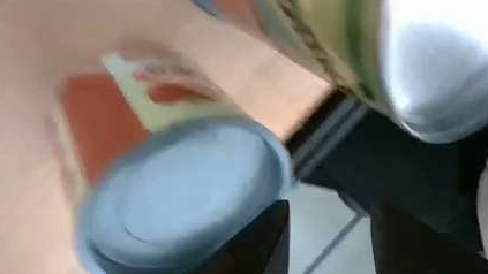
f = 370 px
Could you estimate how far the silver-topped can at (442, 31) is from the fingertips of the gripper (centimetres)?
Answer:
6.1 cm.
